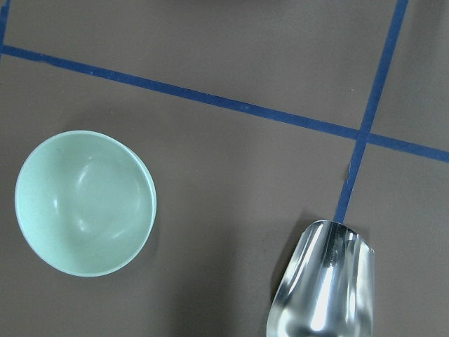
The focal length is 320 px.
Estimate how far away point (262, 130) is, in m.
0.33
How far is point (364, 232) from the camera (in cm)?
32.6
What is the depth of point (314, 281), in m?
0.31
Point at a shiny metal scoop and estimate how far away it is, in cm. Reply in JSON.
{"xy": [325, 295], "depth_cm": 30.7}
